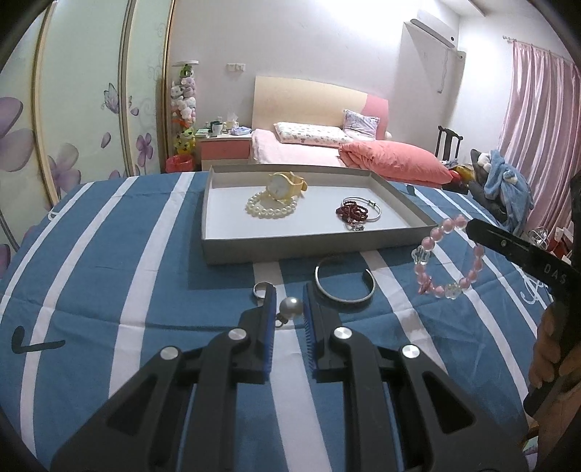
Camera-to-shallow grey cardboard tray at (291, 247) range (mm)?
229 millimetres
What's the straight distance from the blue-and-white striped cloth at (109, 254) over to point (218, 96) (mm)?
2109 millimetres
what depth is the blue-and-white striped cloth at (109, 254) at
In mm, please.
205 millimetres
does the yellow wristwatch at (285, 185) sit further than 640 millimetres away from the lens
no
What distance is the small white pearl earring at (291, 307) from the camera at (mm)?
112 millimetres
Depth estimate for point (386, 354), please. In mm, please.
66 millimetres
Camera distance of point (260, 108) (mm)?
1853 millimetres
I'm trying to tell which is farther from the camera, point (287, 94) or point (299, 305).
point (287, 94)
